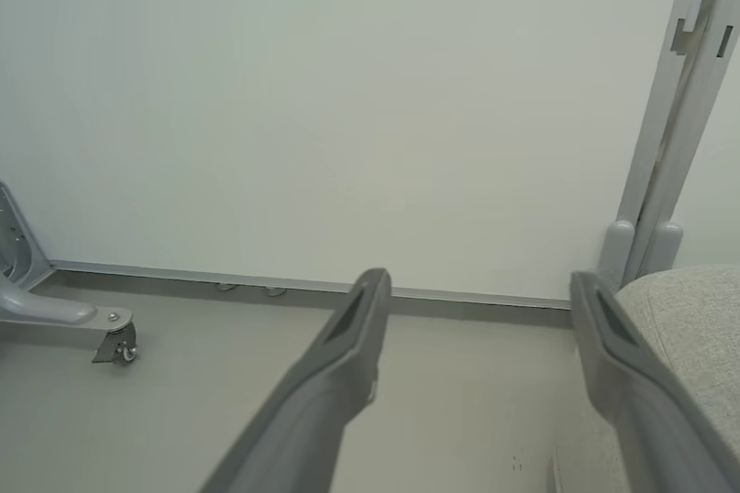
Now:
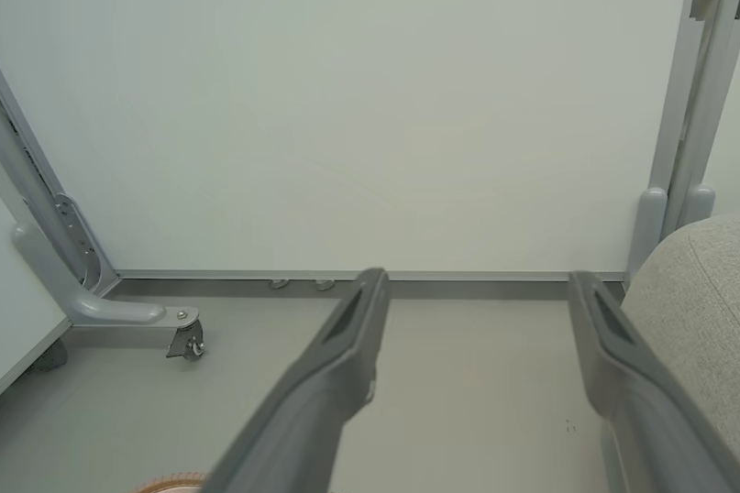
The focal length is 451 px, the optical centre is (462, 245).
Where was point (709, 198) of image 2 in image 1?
[676, 236]
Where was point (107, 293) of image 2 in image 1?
[36, 286]
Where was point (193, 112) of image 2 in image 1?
[137, 101]
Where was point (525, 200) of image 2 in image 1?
[489, 222]
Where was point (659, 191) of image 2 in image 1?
[627, 224]
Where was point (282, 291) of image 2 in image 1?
[230, 294]
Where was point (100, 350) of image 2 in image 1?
[24, 346]
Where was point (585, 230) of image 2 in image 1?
[549, 257]
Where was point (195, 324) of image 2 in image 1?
[128, 328]
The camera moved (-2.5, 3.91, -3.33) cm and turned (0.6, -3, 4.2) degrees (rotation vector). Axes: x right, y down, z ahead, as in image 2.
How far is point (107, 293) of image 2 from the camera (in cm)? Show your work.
Same point in image 1: (36, 286)
Lens distortion: too large to triangulate
Depth by eye ≈ 84.4 cm
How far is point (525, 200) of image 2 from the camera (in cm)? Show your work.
Same point in image 1: (489, 222)
Lens distortion: small
Without the rotation = (489, 222) rotated by (-0.6, 3, -4.2) degrees = (511, 224)
Parallax in y = 224 − 200 = 24 px
Pixels from centre = 224 − 245 = -21 px
Depth = (focal length × move down − pixels from centre × move ahead) / parallax = (451 × 3.91 − (-21) × (-3.33)) / 24 = (1763.41 − 69.93) / 24 = 1693.48 / 24 = 70.6 cm
